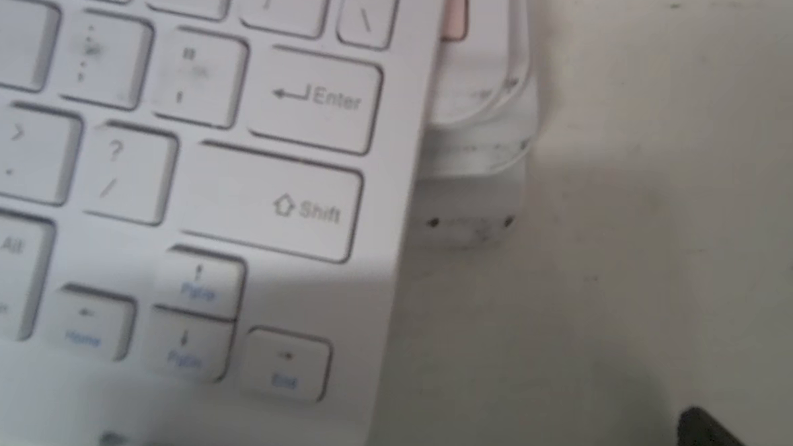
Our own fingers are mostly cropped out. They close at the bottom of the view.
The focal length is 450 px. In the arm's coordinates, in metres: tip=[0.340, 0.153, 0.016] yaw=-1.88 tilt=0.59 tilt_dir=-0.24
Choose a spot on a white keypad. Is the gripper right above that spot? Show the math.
White keypad: pixel (98, 70)
Where the gripper would land: (456, 415)
Gap right in the picture ~ -0.067 m
Gap up in the picture ~ 0.067 m
Picture right, in the arm's axes = (cos(yaw), sin(yaw)) = (cos(-1.88), sin(-1.88)) = (-0.304, -0.953)
Picture up, in the arm's axes = (-sin(yaw), cos(yaw)) = (0.953, -0.304)
Move = gap right * picture right + gap up * picture up = -0.067 * (-0.304, -0.953) + 0.067 * (0.953, -0.304) = (0.084, 0.043) m
New position = tip + move = (0.340, 0.153) + (0.084, 0.043) = (0.424, 0.196) m
Distance to move = sqrt(0.084**2 + 0.043**2) = 0.094 m
Lined up (within 0.02 m)? 0.094 >= 0.02, so no
